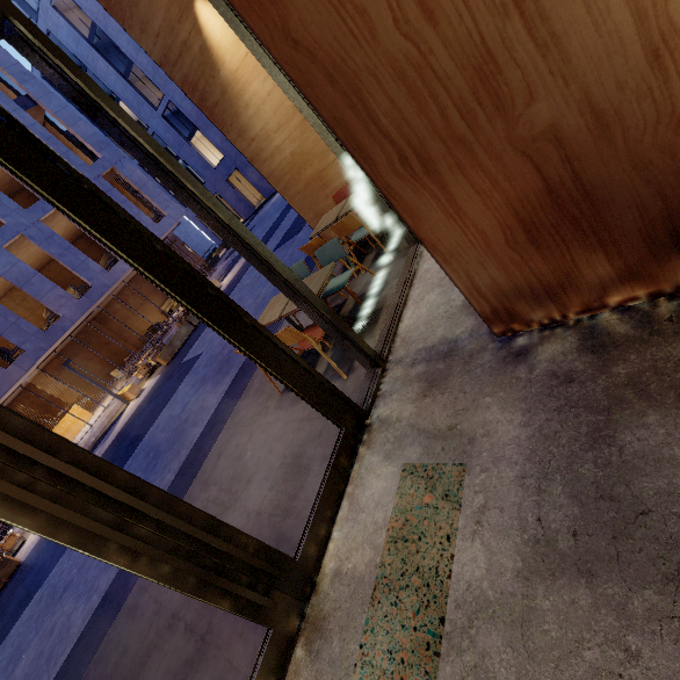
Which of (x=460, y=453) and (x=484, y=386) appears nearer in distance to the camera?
(x=460, y=453)

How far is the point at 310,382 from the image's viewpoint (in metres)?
2.97

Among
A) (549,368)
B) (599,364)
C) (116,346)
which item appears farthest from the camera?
(116,346)

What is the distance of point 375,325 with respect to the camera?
4.27 m

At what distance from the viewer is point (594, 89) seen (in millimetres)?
1571

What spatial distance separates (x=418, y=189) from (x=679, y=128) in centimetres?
111

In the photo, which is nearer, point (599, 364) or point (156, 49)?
point (599, 364)

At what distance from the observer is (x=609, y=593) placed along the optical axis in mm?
1539

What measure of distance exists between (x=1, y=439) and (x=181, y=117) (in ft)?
129

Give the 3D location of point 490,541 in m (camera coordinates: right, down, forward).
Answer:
(0.78, 1.05, 1.97)

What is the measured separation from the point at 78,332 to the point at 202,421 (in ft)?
64.3

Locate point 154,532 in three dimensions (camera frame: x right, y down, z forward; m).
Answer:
(-1.01, 1.04, 1.99)

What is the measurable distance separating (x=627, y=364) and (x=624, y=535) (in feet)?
2.95

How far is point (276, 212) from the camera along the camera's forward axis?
74.0 feet

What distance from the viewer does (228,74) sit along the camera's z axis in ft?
19.4

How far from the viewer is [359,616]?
2.19 meters

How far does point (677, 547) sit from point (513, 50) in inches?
82.4

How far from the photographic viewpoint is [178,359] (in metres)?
14.1

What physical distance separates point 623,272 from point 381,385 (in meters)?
1.97

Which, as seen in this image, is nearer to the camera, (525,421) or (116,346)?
(525,421)

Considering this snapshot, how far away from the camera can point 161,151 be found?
2529 mm

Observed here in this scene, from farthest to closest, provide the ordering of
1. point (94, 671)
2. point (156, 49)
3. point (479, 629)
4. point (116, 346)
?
point (116, 346), point (156, 49), point (94, 671), point (479, 629)

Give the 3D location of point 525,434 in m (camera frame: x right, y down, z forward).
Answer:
(1.08, 0.55, 2.21)
